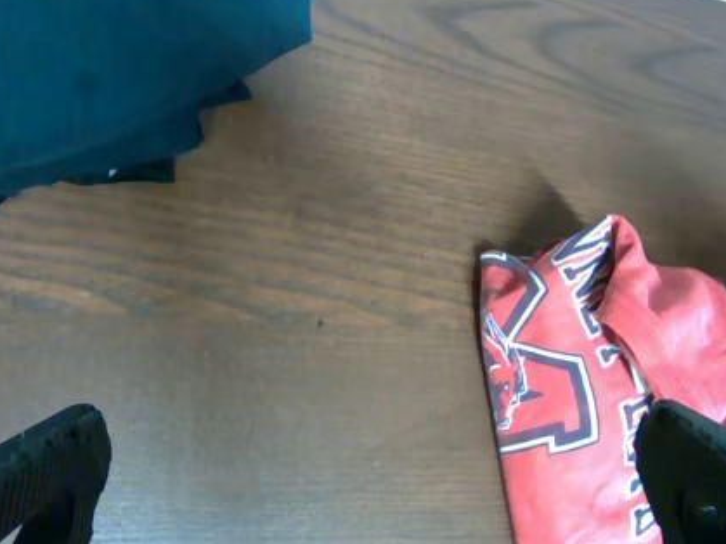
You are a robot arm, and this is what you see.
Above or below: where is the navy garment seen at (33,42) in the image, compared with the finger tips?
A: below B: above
B
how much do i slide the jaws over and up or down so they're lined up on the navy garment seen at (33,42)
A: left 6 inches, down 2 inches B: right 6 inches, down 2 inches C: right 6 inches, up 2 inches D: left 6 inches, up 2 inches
D
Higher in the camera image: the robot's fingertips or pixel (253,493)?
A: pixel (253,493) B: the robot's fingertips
B
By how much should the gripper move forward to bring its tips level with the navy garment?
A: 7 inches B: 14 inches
A
